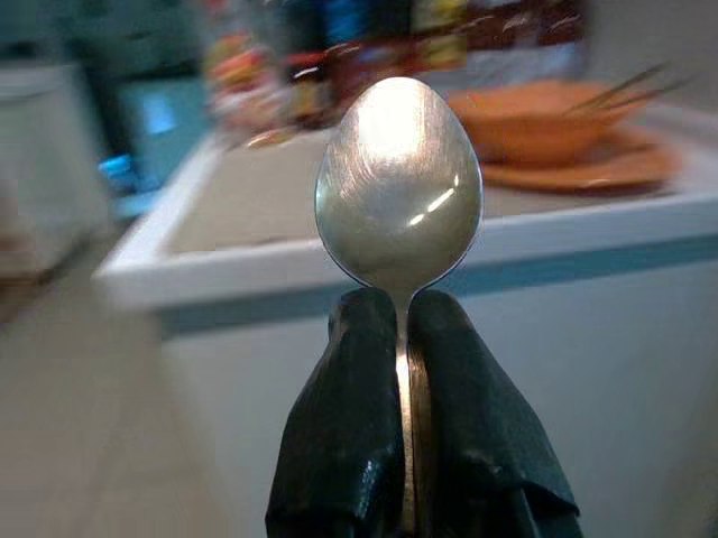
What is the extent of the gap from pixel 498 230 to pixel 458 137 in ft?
0.80

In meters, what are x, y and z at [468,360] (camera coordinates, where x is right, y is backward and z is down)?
(0.017, -0.072, 0.014)

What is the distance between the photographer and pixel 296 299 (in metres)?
0.37

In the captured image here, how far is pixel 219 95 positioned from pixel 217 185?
19.1 centimetres

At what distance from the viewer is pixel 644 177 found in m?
0.39

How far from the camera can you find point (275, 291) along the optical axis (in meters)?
0.36

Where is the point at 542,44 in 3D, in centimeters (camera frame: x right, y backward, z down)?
(24.6, -61.6, -30.8)

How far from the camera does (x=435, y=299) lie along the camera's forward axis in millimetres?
98

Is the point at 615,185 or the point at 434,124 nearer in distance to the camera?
the point at 434,124

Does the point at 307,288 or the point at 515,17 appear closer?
the point at 307,288

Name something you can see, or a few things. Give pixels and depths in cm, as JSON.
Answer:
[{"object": "metal spoon", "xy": [401, 181], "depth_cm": 11.7}]

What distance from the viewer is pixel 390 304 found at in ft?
0.33

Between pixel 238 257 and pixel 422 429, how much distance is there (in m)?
0.29

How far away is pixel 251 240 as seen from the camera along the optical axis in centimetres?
35.0

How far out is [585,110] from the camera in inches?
19.42

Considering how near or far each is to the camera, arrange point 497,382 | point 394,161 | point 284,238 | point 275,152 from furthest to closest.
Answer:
point 275,152 → point 284,238 → point 394,161 → point 497,382

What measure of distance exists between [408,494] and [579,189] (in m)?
0.39

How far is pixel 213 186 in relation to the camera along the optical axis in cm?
48.8
